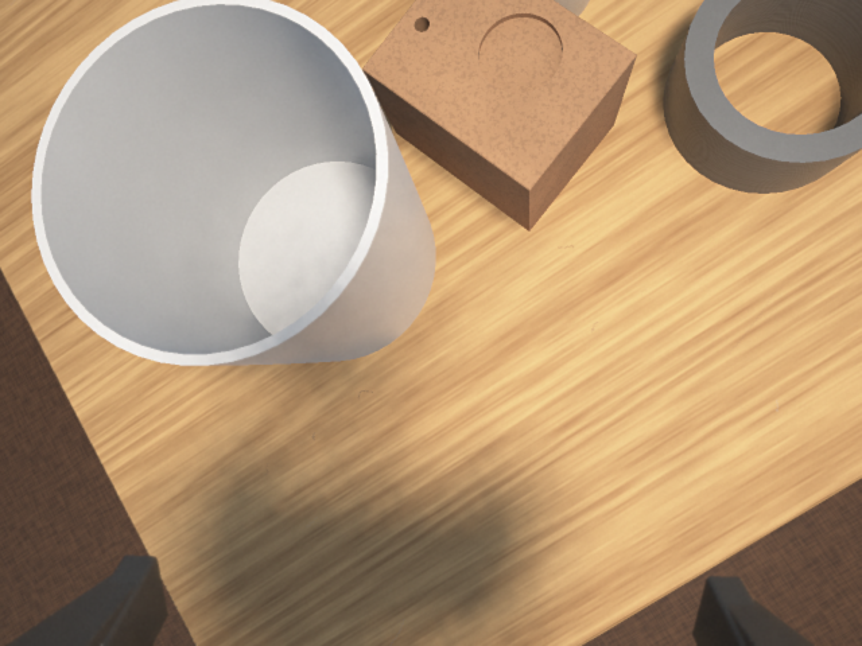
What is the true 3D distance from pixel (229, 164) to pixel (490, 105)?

about 5.4 inches

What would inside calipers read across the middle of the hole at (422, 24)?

about 0.3 inches

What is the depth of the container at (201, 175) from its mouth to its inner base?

about 5.6 inches

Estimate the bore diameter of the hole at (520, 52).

about 1.5 inches

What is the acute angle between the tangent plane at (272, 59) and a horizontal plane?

about 88°

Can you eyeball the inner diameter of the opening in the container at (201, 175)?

about 4.8 inches

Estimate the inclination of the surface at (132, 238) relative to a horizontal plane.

about 88°

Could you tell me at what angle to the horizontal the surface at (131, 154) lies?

about 88°

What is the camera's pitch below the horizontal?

about 80°

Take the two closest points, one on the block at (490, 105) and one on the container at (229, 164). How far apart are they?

about 0.7 inches

